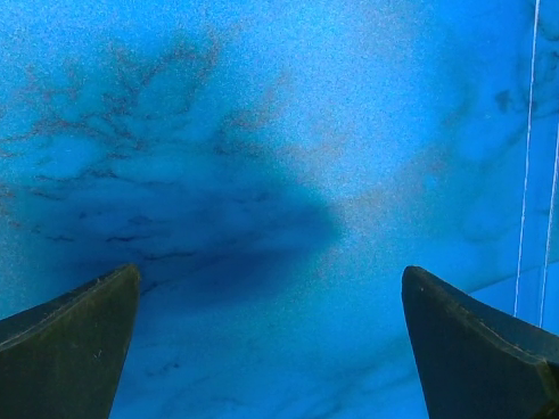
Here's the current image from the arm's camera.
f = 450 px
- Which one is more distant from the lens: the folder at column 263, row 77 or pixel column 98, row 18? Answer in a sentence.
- In this photo, of the folder at column 263, row 77 and pixel column 98, row 18, the more distant one is the folder at column 263, row 77.
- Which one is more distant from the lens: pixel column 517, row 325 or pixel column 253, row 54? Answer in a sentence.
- In this photo, of pixel column 517, row 325 and pixel column 253, row 54, the more distant one is pixel column 253, row 54.
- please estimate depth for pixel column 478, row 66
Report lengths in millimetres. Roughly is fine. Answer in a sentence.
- The camera's distance to pixel column 478, row 66 comes out to 175mm.
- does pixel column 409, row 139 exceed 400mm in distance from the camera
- no
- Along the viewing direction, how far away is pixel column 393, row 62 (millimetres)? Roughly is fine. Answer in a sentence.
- From where the picture was taken, pixel column 393, row 62 is about 162mm away.
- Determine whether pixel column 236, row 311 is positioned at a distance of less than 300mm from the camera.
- yes
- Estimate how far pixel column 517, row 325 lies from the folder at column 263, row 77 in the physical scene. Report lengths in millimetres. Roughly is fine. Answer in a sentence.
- From the folder at column 263, row 77 to pixel column 517, row 325 it is 104mm.
